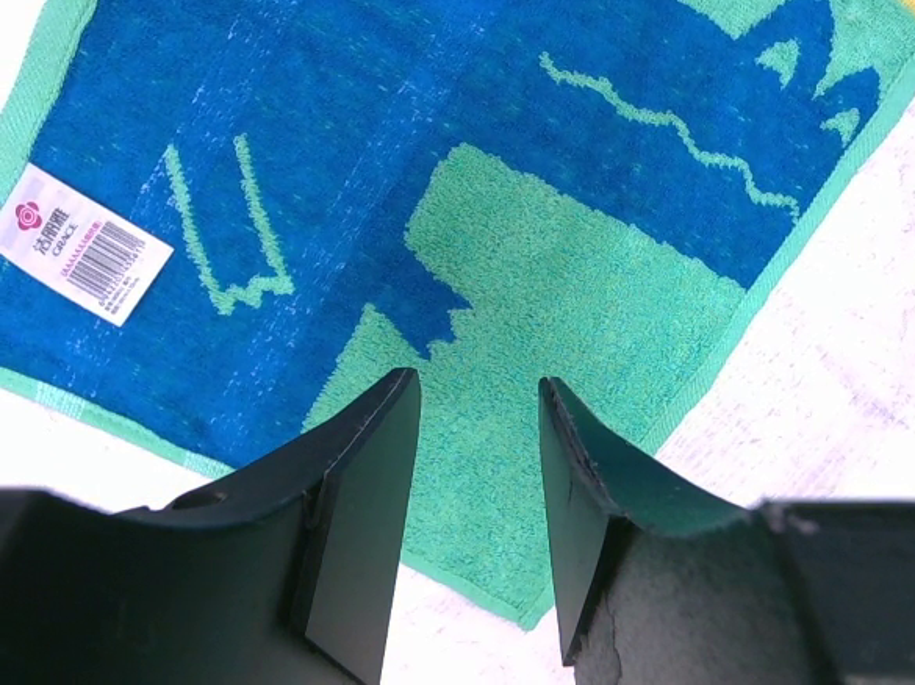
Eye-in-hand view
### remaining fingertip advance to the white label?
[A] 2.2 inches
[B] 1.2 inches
A

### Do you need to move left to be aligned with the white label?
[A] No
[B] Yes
B

